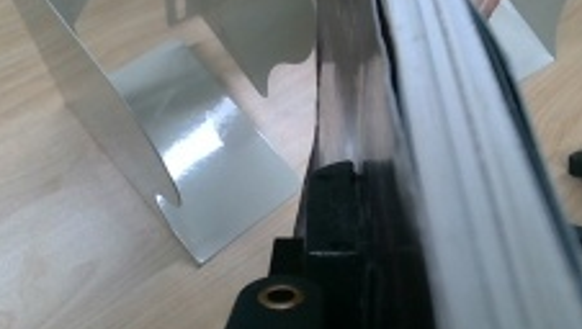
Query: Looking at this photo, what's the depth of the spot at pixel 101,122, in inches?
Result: Approximately 10.5 in.
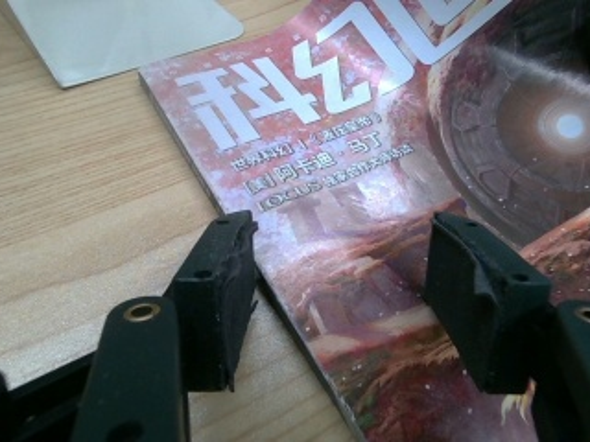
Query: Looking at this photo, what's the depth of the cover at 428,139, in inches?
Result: Approximately 5.7 in.
